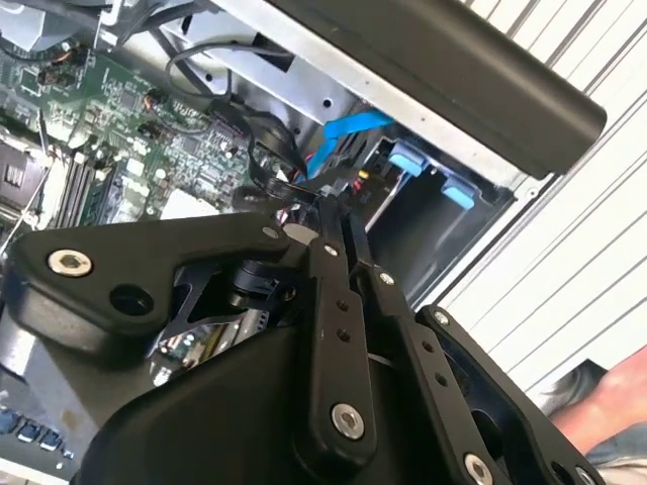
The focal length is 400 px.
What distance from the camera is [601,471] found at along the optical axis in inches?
24.11

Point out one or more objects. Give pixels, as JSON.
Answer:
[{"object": "light blue cable", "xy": [335, 130]}]

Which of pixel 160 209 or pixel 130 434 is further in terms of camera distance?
pixel 160 209

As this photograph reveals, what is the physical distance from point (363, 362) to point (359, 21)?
130 mm

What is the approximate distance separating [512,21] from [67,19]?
295 mm

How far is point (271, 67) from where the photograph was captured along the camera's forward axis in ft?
0.759

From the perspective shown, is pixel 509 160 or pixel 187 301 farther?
pixel 509 160

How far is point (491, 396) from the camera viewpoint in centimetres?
10.0

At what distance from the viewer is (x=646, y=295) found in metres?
0.387

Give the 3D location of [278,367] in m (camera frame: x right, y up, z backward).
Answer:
(-0.009, -0.025, -0.080)

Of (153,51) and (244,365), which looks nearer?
(244,365)

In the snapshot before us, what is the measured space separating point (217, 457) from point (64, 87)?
14.25 inches

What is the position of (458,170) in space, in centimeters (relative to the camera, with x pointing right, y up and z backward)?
(6.6, 3.4, -19.3)

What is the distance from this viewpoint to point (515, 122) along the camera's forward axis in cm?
16.6

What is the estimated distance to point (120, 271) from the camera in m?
0.075

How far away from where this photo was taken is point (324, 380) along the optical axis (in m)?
0.072

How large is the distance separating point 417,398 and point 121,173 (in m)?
0.353

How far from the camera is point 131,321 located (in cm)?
6.8
